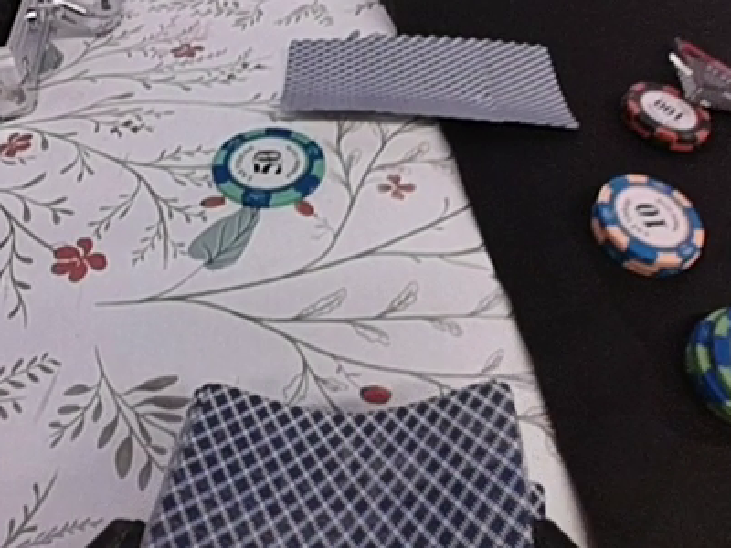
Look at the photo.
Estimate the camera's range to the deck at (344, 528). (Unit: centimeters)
9.0
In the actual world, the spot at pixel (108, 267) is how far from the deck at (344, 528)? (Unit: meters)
0.128
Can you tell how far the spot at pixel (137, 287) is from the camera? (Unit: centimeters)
18.0
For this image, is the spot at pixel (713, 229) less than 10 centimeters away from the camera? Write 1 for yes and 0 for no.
0
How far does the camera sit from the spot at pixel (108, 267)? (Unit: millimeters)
183
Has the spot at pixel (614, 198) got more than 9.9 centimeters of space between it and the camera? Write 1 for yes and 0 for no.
1
